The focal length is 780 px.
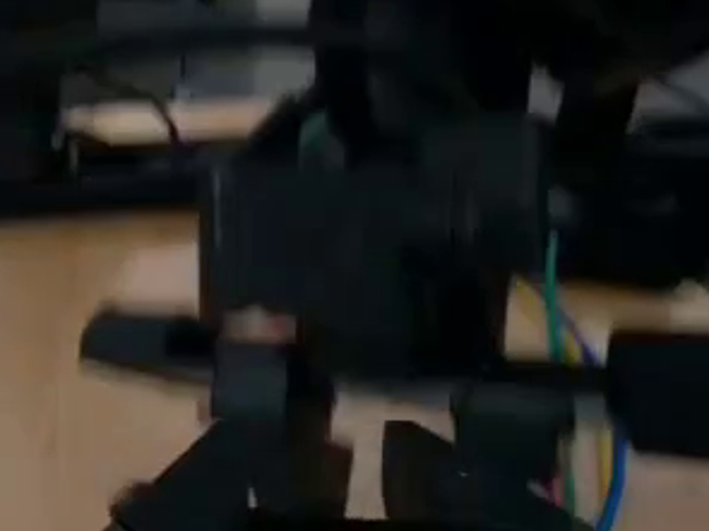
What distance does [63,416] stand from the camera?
30.3cm

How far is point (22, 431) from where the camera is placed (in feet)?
0.96

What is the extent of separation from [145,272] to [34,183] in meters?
0.10

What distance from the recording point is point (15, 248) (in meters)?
0.41

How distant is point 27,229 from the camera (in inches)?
17.06

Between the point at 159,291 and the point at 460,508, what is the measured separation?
0.33 m

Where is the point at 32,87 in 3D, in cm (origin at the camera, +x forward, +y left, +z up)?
(42.3, 18.0, 10.0)

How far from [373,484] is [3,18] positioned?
292 millimetres

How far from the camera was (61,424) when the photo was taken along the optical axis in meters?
0.30

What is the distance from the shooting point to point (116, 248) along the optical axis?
16.63 inches

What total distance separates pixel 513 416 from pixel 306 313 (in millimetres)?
61

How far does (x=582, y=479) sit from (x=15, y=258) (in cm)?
30.0

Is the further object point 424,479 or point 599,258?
point 599,258

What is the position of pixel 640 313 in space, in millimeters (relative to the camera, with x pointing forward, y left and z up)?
(406, -140, -25)

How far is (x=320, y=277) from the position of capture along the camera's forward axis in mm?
166

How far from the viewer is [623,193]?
462 millimetres

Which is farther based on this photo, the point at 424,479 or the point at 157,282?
the point at 157,282

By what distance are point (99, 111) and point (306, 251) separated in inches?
16.52

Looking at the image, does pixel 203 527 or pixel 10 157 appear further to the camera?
pixel 10 157

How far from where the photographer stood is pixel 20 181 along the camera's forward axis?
436 mm

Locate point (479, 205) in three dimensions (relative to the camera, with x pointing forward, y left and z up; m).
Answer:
(0.163, -0.024, 0.012)
